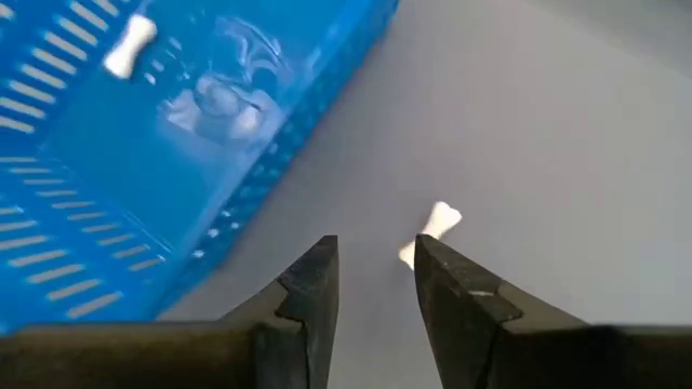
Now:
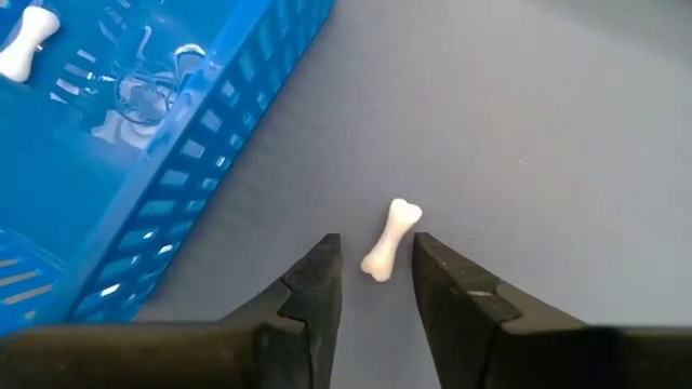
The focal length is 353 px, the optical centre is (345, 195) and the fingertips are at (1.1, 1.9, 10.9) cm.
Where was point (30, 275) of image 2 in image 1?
[142, 248]
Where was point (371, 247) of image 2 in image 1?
[408, 241]
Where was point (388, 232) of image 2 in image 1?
[429, 229]
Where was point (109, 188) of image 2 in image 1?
[196, 176]
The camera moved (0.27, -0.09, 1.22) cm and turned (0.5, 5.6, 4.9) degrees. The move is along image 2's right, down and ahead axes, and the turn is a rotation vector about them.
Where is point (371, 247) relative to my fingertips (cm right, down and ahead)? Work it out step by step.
In image 1: (408, 241)
Lens distortion: small
Without the rotation = (408, 241) rotated by (-0.5, -5.6, -4.9) degrees = (377, 239)
Shift in y = 239 − 247 = -8 px, too small to triangulate
Depth by eye ≈ 10.0 cm
Right of the camera = (x − centre x) × depth ÷ focal length = (371 − 345) × 10.0 ÷ 353 = 0.7 cm
Down from the camera = (y − centre y) × depth ÷ focal length = (247 − 195) × 10.0 ÷ 353 = 1.5 cm
From the fingertips = (right, down, depth) − fingertips = (0.7, 1.5, 10.0) − (1.1, 1.9, 10.9) = (-0.4, -0.4, -0.9) cm
Between the fingers? yes
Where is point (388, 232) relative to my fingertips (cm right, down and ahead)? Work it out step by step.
In image 1: (429, 229)
Lens distortion: small
Without the rotation = (429, 229) rotated by (-0.5, -5.6, -4.9) degrees = (396, 226)
Shift in x = 396 − 388 = 8 px, too small to triangulate
Depth by eye ≈ 9.9 cm
Right of the camera = (x − centre x) × depth ÷ focal length = (388 − 345) × 9.9 ÷ 353 = 1.2 cm
Down from the camera = (y − centre y) × depth ÷ focal length = (232 − 195) × 9.9 ÷ 353 = 1.0 cm
From the fingertips = (right, down, depth) − fingertips = (1.2, 1.0, 9.9) − (1.1, 1.9, 10.9) = (0.1, -0.9, -1.0) cm
Between the fingers? maybe
